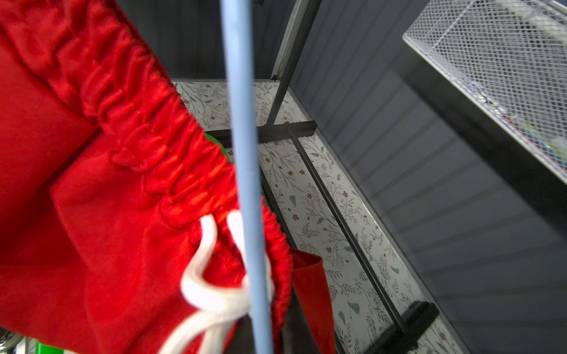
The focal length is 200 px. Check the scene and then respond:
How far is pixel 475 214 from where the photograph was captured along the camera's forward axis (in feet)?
1.377

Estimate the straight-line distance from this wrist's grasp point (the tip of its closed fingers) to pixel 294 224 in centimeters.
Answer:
40.1

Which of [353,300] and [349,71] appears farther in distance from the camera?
[349,71]

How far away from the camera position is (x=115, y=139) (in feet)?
0.257

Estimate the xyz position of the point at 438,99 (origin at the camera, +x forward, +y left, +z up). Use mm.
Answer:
(437, -360, 153)

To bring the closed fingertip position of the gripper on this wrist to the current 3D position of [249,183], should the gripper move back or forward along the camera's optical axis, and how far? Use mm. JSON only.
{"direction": "back", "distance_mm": 49}

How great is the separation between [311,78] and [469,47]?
1.597ft

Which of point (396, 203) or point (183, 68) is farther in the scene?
point (183, 68)

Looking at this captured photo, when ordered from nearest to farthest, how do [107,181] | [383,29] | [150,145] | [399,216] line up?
[150,145], [107,181], [383,29], [399,216]

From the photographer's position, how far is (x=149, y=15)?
53.2 cm

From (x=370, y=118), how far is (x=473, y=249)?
1.221 ft

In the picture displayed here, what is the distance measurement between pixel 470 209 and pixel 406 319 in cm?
25.9

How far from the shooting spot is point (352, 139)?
643 millimetres

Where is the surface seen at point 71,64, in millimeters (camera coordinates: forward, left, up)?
(68, 69, 35)

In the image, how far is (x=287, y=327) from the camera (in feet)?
0.209

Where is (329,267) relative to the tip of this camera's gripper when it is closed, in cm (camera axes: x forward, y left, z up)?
(36.2, -12.5, -15.1)

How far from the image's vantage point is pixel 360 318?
42.1 cm

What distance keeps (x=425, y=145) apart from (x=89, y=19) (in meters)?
0.586

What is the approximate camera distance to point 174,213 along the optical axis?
3.43 inches

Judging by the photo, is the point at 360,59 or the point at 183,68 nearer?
the point at 360,59

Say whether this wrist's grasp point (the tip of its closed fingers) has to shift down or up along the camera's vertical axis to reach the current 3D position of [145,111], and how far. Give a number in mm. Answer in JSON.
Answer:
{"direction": "up", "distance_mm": 73}

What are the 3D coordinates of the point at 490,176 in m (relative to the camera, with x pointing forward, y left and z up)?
(0.390, -0.425, -0.005)

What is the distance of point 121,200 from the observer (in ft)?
0.332

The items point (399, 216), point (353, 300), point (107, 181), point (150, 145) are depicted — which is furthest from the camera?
point (399, 216)

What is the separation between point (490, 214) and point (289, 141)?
0.488 m

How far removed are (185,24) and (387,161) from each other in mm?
694

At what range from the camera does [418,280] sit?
517 millimetres
